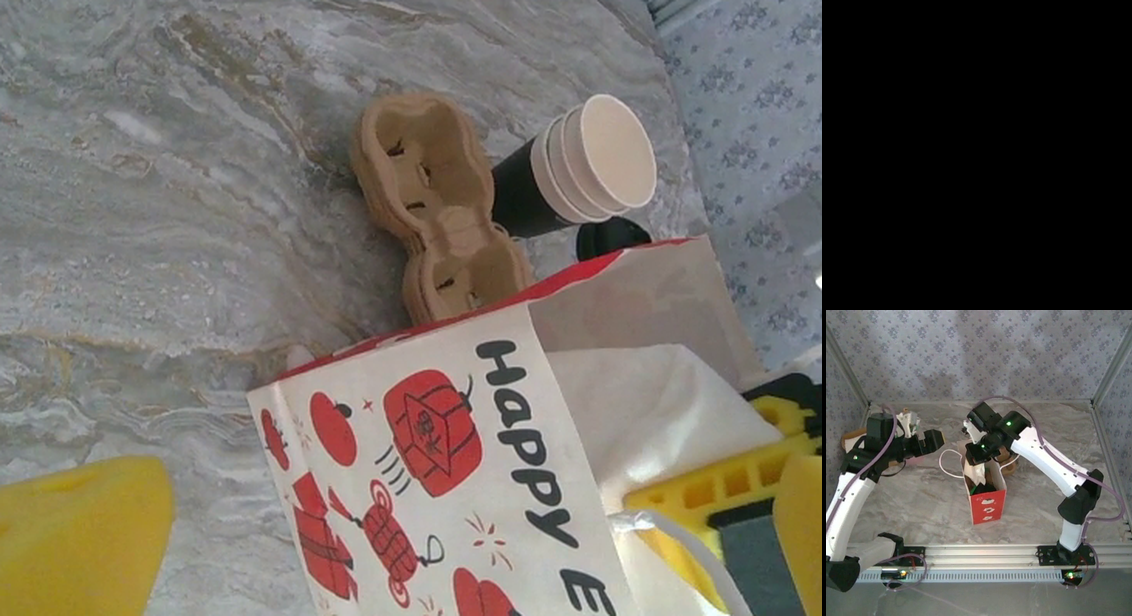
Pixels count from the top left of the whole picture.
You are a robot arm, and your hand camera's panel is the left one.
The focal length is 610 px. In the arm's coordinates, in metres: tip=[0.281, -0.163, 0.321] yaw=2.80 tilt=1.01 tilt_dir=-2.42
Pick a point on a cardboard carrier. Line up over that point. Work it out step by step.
Cardboard carrier: pixel (434, 207)
Going straight down, the gripper lands at: (119, 501)
Offset right in the image ≈ 0.165 m
Offset up in the image ≈ 0.207 m
Image right, in the arm's axes = (cos(yaw), sin(yaw)) = (cos(2.80), sin(2.80)) = (-0.942, 0.335)
Image up, in the arm's axes = (-sin(yaw), cos(yaw)) = (-0.335, -0.942)
Move = offset right × image right + offset up × image up = 0.165 × (-0.942, 0.335) + 0.207 × (-0.335, -0.942) = (-0.225, -0.140) m
Goal = tip + move = (0.281, -0.163) + (-0.225, -0.140) = (0.056, -0.303) m
Length of the move = √((-0.225)² + (-0.140)²) = 0.265 m
Lined up before moving (within 0.02 m)? 0.265 ≥ 0.02, so no
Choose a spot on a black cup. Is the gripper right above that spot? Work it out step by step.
Black cup: pixel (522, 192)
Going straight down, the gripper lands at: (119, 501)
Offset right in the image ≈ 0.226 m
Offset up in the image ≈ 0.227 m
Image right, in the arm's axes = (cos(yaw), sin(yaw)) = (cos(2.80), sin(2.80)) = (-0.942, 0.335)
Image up, in the arm's axes = (-sin(yaw), cos(yaw)) = (-0.335, -0.942)
Move = offset right × image right + offset up × image up = 0.226 × (-0.942, 0.335) + 0.227 × (-0.335, -0.942) = (-0.289, -0.138) m
Goal = tip + move = (0.281, -0.163) + (-0.289, -0.138) = (-0.008, -0.301) m
Length of the move = √((-0.289)² + (-0.138)²) = 0.320 m
Lined up (within 0.02 m)? 0.320 ≥ 0.02, so no
